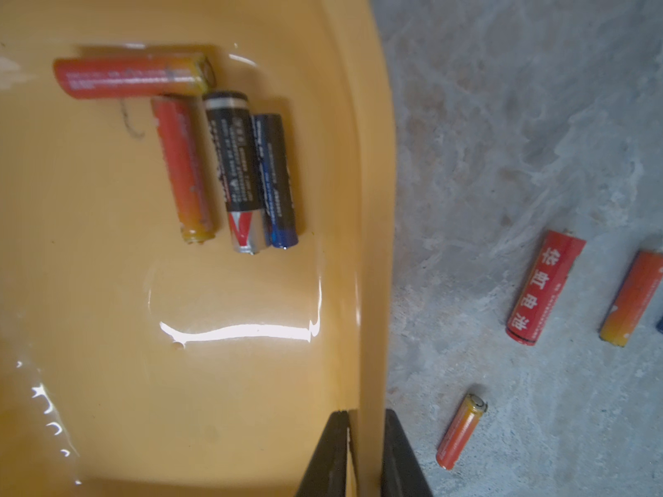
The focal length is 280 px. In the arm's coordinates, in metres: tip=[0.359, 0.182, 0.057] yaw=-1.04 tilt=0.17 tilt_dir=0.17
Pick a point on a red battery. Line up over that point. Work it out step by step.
Red battery: pixel (563, 247)
Going straight down, the gripper lands at: (358, 345)
Error right in the picture ~ 0.084 m
Error up in the picture ~ 0.049 m
Picture right, in the arm's axes = (cos(yaw), sin(yaw)) = (cos(-1.04), sin(-1.04)) = (0.506, -0.862)
Picture up, in the arm's axes = (-sin(yaw), cos(yaw)) = (0.862, 0.506)
Move = error right * picture right + error up * picture up = 0.084 * (0.506, -0.862) + 0.049 * (0.862, 0.506) = (0.085, -0.048) m
Goal = tip + move = (0.359, 0.182) + (0.085, -0.048) = (0.444, 0.134) m
Length of the move = sqrt(0.085**2 + (-0.048)**2) = 0.098 m
Lined up before moving (within 0.02 m)? 0.098 >= 0.02, so no
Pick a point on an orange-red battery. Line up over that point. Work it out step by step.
Orange-red battery: pixel (171, 107)
Going straight down, the gripper lands at: (358, 345)
Error right in the picture ~ -0.064 m
Error up in the picture ~ 0.095 m
Picture right, in the arm's axes = (cos(yaw), sin(yaw)) = (cos(-1.04), sin(-1.04)) = (0.506, -0.862)
Picture up, in the arm's axes = (-sin(yaw), cos(yaw)) = (0.862, 0.506)
Move = error right * picture right + error up * picture up = -0.064 * (0.506, -0.862) + 0.095 * (0.862, 0.506) = (0.050, 0.103) m
Goal = tip + move = (0.359, 0.182) + (0.050, 0.103) = (0.409, 0.285) m
Length of the move = sqrt(0.050**2 + 0.103**2) = 0.114 m
Lined up before moving (within 0.02 m)? 0.114 >= 0.02, so no
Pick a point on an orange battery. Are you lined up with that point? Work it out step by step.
Orange battery: pixel (652, 263)
Going straight down, the gripper lands at: (358, 345)
Error right in the picture ~ 0.130 m
Error up in the picture ~ 0.041 m
Picture right, in the arm's axes = (cos(yaw), sin(yaw)) = (cos(-1.04), sin(-1.04)) = (0.506, -0.862)
Picture up, in the arm's axes = (-sin(yaw), cos(yaw)) = (0.862, 0.506)
Move = error right * picture right + error up * picture up = 0.130 * (0.506, -0.862) + 0.041 * (0.862, 0.506) = (0.101, -0.091) m
Goal = tip + move = (0.359, 0.182) + (0.101, -0.091) = (0.460, 0.091) m
Length of the move = sqrt(0.101**2 + (-0.091)**2) = 0.136 m
Lined up (within 0.02 m)? 0.136 >= 0.02, so no
